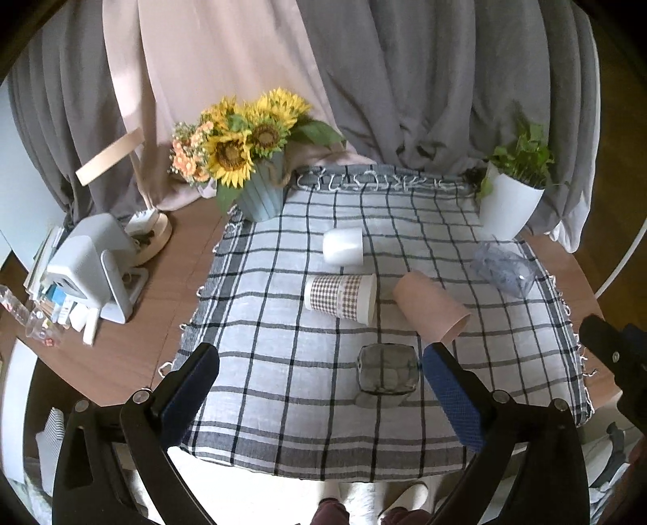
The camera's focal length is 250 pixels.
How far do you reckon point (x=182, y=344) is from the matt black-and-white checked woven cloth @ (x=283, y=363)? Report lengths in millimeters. Best guess: 175 millimeters.
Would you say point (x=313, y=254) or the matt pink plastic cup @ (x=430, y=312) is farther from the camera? Point (x=313, y=254) is more distant.
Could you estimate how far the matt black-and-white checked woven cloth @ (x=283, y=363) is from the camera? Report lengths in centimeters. 32.8 centimeters from the camera.
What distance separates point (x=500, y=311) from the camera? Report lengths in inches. 13.4 inches.
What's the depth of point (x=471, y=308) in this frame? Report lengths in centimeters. It's 35.5 centimeters away.
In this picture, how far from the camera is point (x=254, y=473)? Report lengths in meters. The camera is 0.234 meters from point (x=254, y=473).
